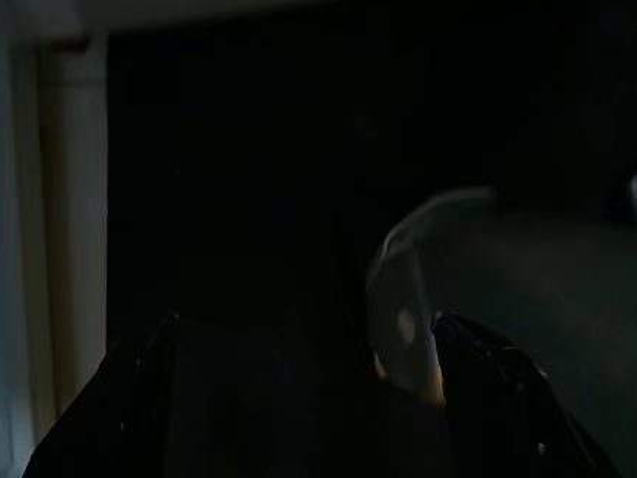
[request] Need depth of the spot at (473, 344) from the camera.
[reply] 10cm from the camera.
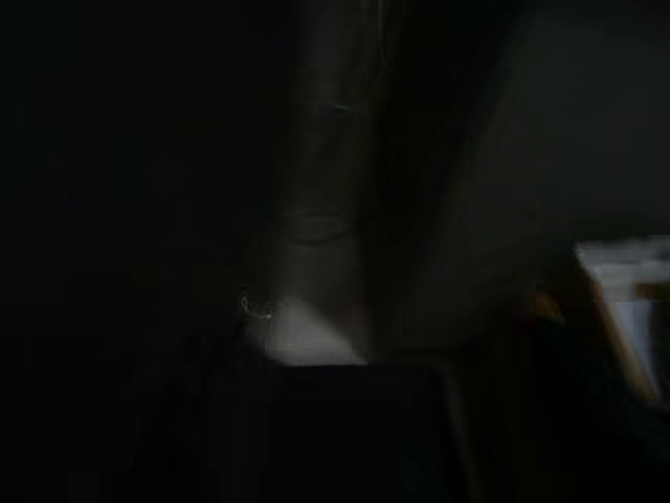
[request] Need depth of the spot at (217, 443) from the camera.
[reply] 6cm from the camera.
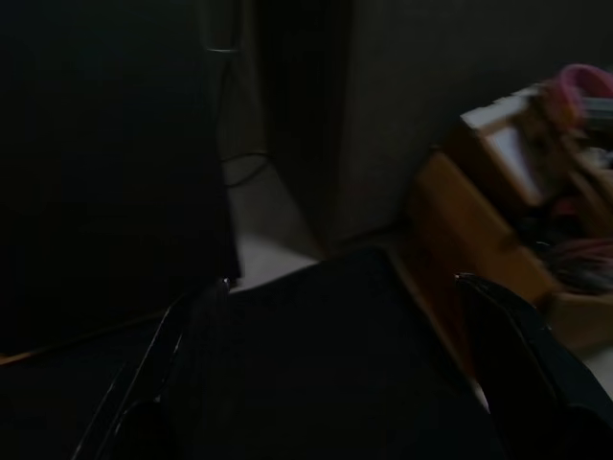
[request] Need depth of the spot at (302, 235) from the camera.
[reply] 80cm from the camera.
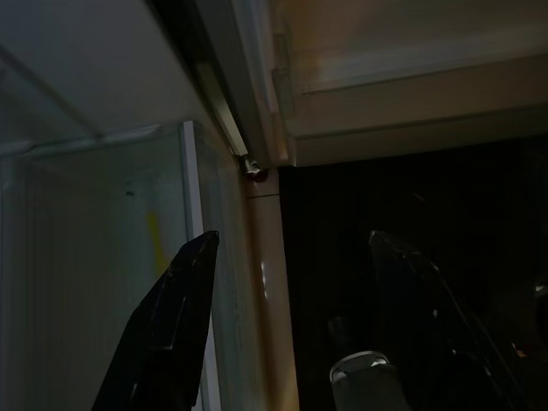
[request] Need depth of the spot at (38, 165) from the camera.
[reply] 39cm from the camera.
